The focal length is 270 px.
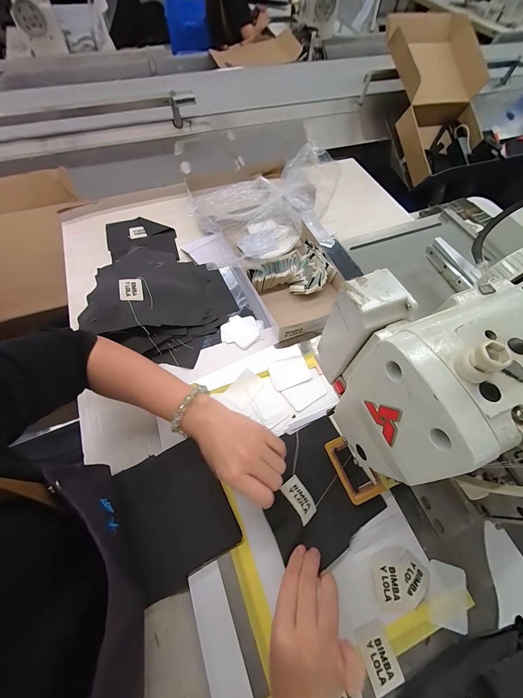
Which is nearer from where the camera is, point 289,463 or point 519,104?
point 289,463

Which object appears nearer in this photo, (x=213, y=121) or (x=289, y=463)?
(x=289, y=463)

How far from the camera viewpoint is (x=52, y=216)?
68.2 cm

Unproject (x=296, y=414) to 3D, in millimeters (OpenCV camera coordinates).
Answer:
(54, 100, 414)

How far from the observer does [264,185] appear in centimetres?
55.7

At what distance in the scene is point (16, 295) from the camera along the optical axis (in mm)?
726

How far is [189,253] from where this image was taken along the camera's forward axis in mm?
590

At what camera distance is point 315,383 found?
0.438 meters

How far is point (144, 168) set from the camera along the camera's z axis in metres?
0.908

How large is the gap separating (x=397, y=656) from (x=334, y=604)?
143mm

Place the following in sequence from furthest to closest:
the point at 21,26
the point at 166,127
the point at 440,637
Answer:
the point at 21,26
the point at 166,127
the point at 440,637

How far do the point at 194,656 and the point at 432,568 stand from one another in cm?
29.4

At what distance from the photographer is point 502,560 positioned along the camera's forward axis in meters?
0.332

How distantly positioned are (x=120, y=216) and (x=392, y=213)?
68.7 centimetres

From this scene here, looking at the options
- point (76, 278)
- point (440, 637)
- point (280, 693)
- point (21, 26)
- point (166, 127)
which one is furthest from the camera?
point (21, 26)

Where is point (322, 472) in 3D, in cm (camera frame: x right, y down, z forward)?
(8.1, 16.4, 35.9)

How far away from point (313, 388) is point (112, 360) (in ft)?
0.947

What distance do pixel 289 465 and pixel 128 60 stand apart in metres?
1.503

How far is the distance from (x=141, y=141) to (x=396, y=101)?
3.504 feet

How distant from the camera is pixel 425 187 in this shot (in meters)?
1.292

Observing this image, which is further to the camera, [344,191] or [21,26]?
[21,26]

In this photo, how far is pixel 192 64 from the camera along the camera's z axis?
4.371 ft

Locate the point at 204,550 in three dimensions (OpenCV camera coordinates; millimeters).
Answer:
(-67, 239, 322)
